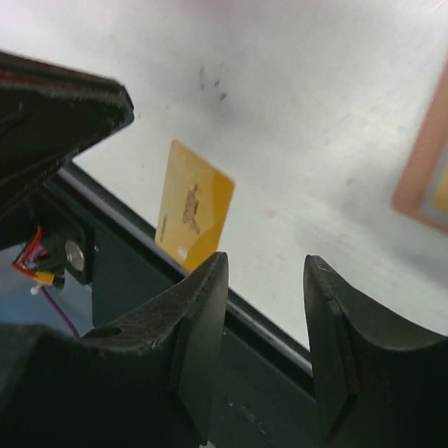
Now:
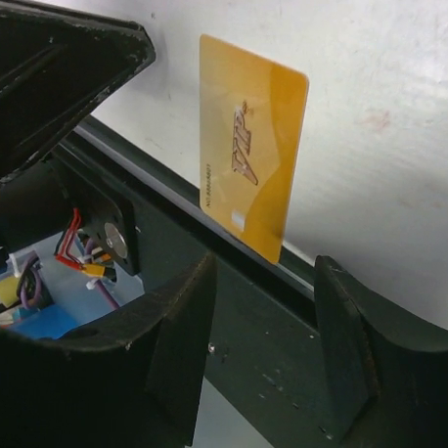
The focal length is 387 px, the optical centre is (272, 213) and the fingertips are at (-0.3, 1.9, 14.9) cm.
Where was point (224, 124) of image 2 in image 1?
[181, 193]
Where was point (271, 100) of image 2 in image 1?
[213, 189]
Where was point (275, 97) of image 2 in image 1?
[215, 188]
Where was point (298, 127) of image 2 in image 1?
[226, 208]
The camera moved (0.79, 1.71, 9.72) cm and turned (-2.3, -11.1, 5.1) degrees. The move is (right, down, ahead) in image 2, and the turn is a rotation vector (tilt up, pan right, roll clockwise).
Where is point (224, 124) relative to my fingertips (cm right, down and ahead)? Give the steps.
In image 1: (181, 193)
Lens distortion: small
Without the rotation = (181, 193) rotated by (2.3, 11.1, -5.1) degrees = (255, 183)
Parallax in y = 183 − 124 = 59 px
Pixels from centre = 183 − 213 = -30 px
Depth = (focal length × move down − pixels from centre × move ahead) ÷ parallax = (387 × 1.71 − (-30) × 9.72) ÷ 59 = (661.77 − (-291.6)) ÷ 59 = 953.37 ÷ 59 = 16.2 cm
Right of the camera = (x − centre x) × depth ÷ focal length = (224 − 272) × 16.2 ÷ 387 = -2.0 cm
Down from the camera = (y − centre y) × depth ÷ focal length = (124 − 213) × 16.2 ÷ 387 = -3.7 cm
Offset = (right, down, depth) − fingertips = (-2.0, -3.7, 16.2) − (-0.3, 1.9, 14.9) = (-1.7, -5.6, 1.3) cm
Would closing now pinch that exact spot? no
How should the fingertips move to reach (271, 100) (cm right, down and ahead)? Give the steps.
In image 1: (213, 189)
Lens distortion: small
Without the rotation = (213, 189) rotated by (2.3, 11.1, -5.1) degrees = (286, 176)
Parallax in y = 176 − 100 = 76 px
Pixels from centre = 176 − 213 = -37 px
Depth = (focal length × move down − pixels from centre × move ahead) ÷ parallax = (387 × 1.71 − (-37) × 9.72) ÷ 76 = (661.77 − (-359.64)) ÷ 76 = 1021.41 ÷ 76 = 13.4 cm
Right of the camera = (x − centre x) × depth ÷ focal length = (271 − 272) × 13.4 ÷ 387 = 0.0 cm
Down from the camera = (y − centre y) × depth ÷ focal length = (100 − 213) × 13.4 ÷ 387 = -3.9 cm
Offset = (right, down, depth) − fingertips = (0.0, -3.9, 13.4) − (-0.3, 1.9, 14.9) = (0.3, -5.8, -1.5) cm
Would closing now pinch that exact spot? no
